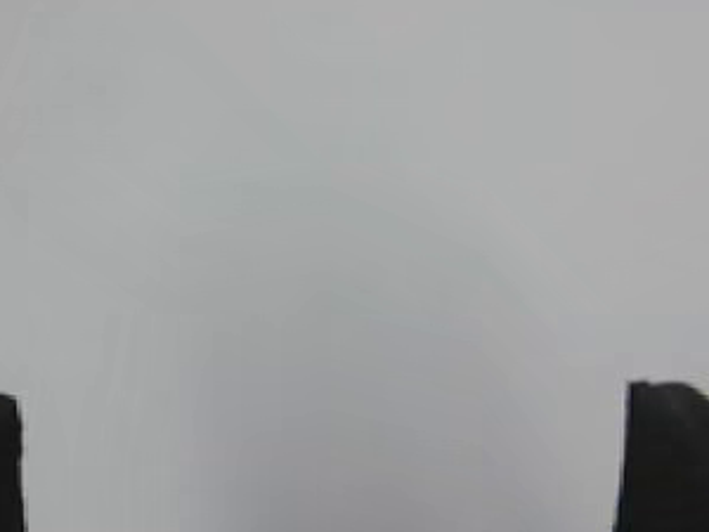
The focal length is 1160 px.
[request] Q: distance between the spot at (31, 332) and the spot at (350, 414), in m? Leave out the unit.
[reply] 0.112
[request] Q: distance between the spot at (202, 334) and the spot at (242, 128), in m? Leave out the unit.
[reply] 0.091
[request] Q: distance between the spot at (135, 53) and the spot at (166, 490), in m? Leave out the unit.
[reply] 0.190
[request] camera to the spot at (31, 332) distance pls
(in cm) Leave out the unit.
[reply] 38.9
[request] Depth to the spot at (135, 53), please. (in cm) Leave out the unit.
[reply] 46.2
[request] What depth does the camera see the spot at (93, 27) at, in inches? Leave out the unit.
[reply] 18.6
